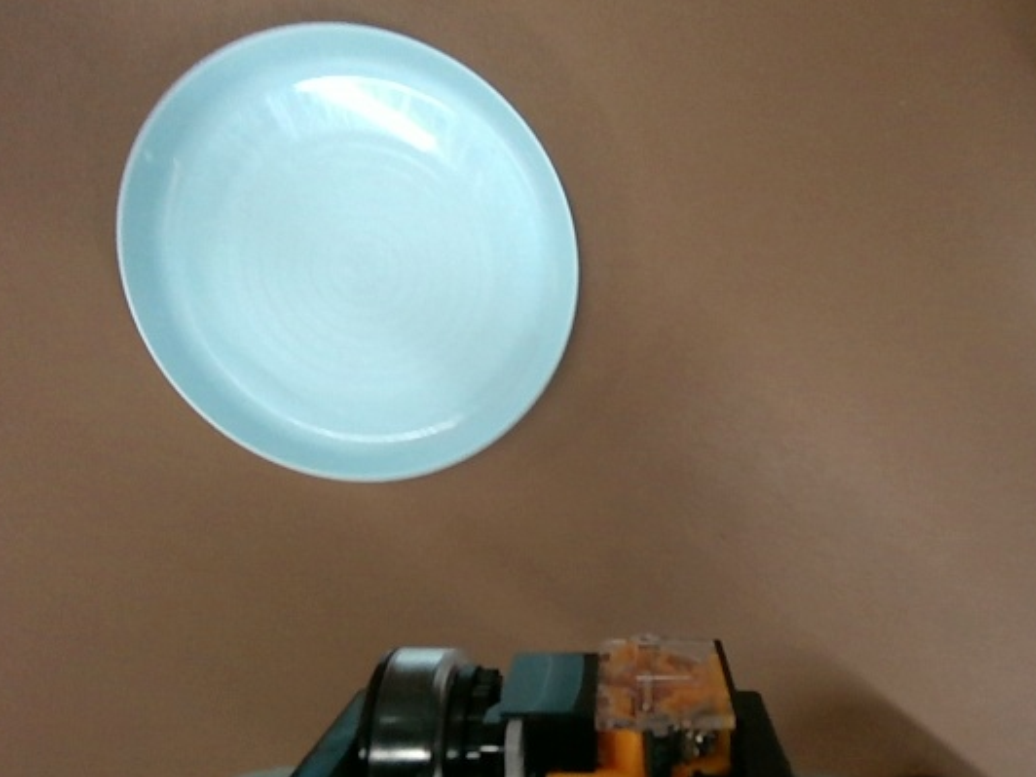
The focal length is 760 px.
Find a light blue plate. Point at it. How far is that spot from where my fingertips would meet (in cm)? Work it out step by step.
Where the fingertips would meet: at (556, 747), depth ≈ 16.4 cm
Light blue plate: at (349, 238), depth ≈ 32.2 cm
Ahead = object depth − fingertip depth = 32.2 − 16.4 = 15.8 cm
Right of the fingertips ≈ -9.9 cm
Down from the fingertips ≈ -15.8 cm
Straight-line distance = √(ahead² + right² + down²) = √(15.8² + (-9.9)² + (-15.8)²) = 24.4 cm
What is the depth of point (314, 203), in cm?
31.5
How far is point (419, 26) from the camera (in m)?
0.30
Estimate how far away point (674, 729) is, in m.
0.12
